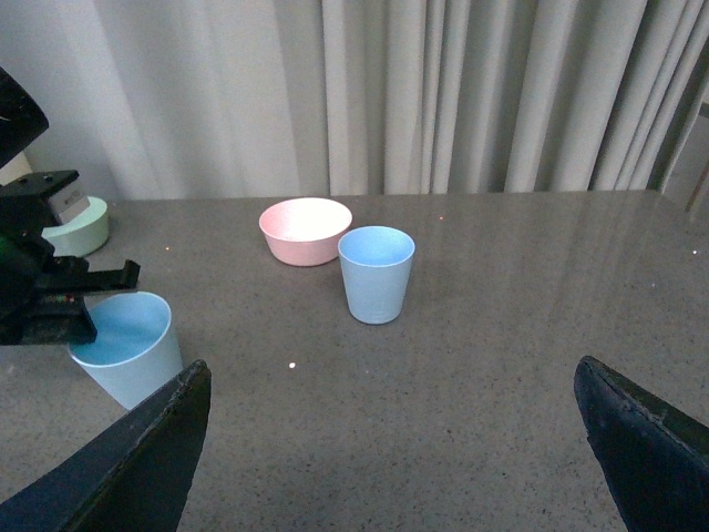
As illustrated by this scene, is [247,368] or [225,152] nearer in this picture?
[247,368]

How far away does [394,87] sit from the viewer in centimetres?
63.7

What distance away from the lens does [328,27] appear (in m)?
0.59

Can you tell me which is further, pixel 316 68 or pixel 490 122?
pixel 490 122

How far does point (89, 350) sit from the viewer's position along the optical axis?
0.35 metres

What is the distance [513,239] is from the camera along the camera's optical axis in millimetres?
619

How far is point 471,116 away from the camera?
685mm

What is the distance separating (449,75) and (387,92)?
9.1 centimetres

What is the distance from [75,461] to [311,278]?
18.62 inches

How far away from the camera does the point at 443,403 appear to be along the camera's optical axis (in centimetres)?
37.6

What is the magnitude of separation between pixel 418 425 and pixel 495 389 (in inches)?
3.24

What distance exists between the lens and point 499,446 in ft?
1.12

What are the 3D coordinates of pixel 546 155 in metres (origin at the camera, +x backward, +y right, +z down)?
(-0.729, 0.318, -0.192)

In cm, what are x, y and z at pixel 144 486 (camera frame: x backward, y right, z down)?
(-7.3, -3.5, 3.6)

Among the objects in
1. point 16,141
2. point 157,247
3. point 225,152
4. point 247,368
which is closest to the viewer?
point 16,141

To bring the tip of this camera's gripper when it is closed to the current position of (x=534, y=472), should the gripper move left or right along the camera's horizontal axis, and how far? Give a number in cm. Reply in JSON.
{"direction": "right", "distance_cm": 12.5}

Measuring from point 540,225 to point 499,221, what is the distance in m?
0.06

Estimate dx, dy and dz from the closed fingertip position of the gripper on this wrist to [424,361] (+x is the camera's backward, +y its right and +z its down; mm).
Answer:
(-319, 59, 64)

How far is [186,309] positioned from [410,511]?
0.32 meters

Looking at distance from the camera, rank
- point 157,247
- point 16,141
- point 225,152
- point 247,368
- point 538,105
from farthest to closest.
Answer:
point 225,152 > point 538,105 > point 157,247 > point 247,368 > point 16,141

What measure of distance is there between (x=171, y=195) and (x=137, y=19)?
0.864 ft

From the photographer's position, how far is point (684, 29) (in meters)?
0.58

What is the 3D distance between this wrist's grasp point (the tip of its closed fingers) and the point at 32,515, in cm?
6.7

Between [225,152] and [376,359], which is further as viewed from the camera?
[225,152]

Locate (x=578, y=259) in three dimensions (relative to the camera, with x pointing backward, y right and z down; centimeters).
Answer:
(-57.2, 29.2, -1.5)

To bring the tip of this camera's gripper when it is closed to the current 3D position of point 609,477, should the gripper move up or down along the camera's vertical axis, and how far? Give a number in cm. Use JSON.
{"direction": "down", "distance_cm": 1.9}

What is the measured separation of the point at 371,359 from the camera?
1.383ft
